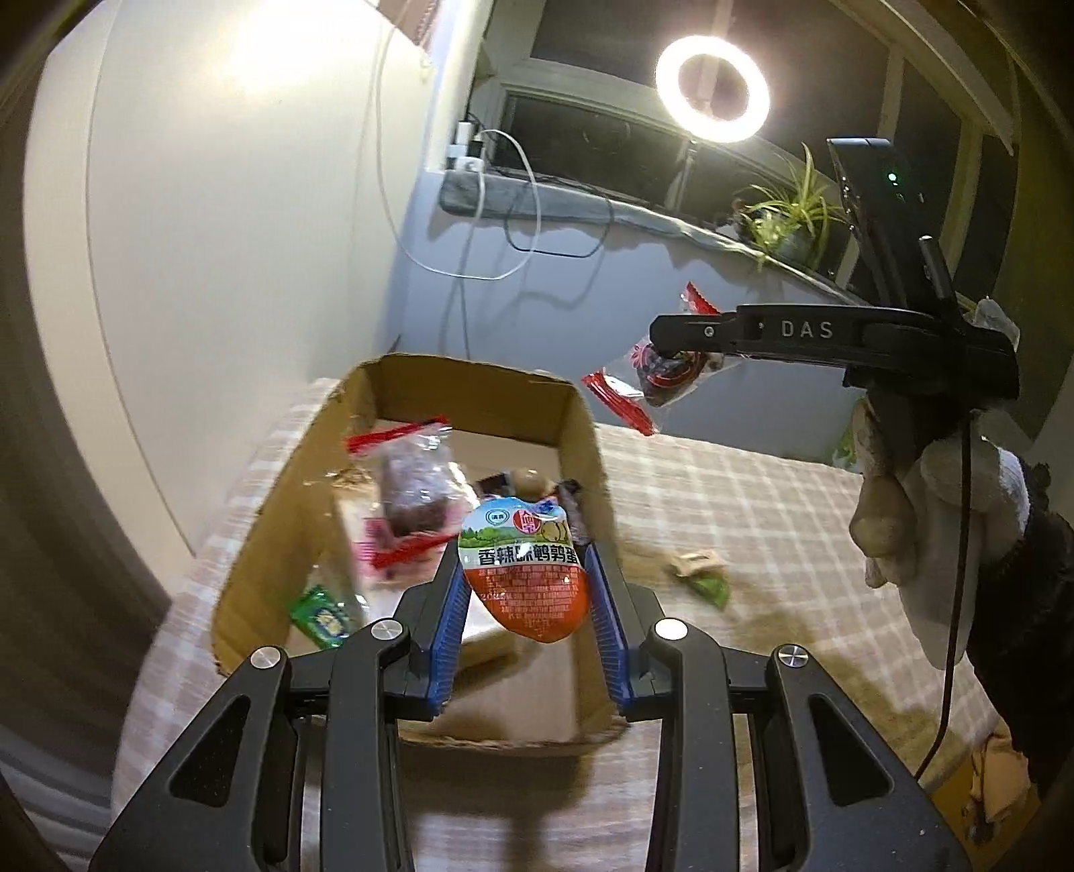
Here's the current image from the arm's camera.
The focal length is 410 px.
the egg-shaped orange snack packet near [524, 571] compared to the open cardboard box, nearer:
the egg-shaped orange snack packet
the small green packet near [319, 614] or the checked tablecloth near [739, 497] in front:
the small green packet
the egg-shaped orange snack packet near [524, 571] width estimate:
3.2 cm
